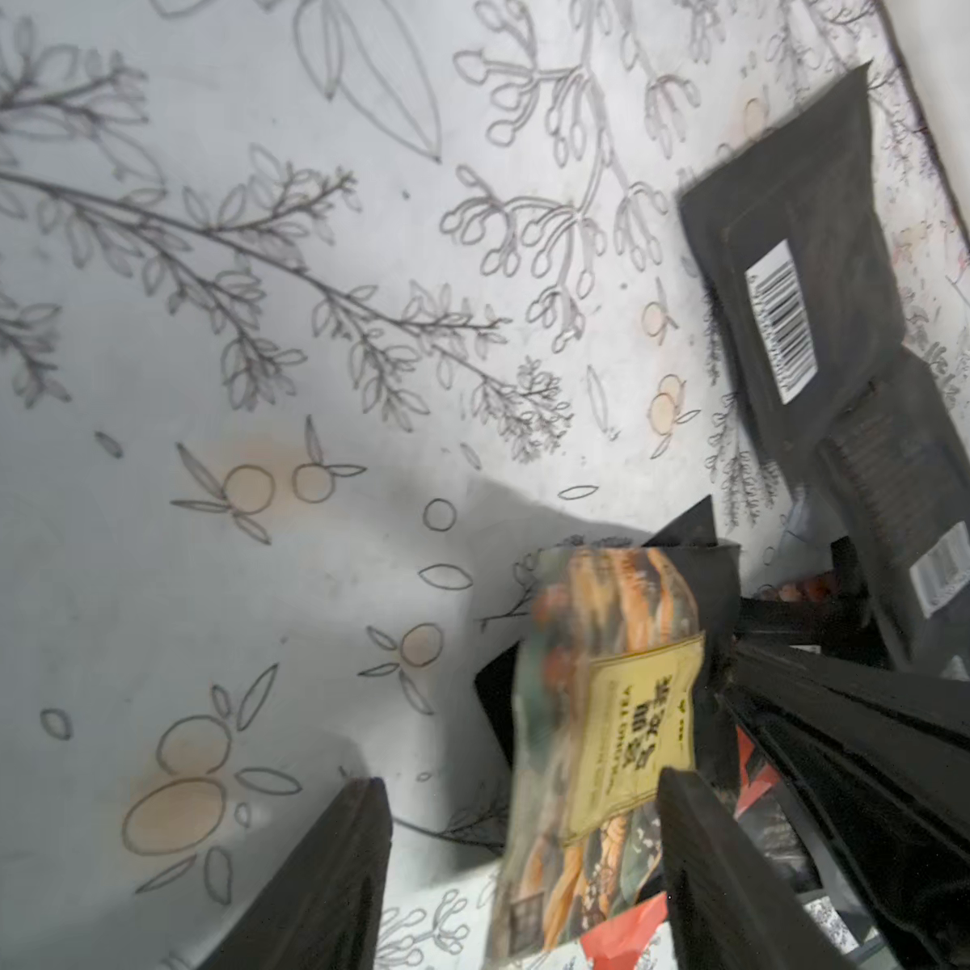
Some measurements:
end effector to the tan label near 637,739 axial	2.1 centimeters
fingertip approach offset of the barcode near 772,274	8.1 centimeters
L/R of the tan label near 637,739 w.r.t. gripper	Right
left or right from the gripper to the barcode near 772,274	Right
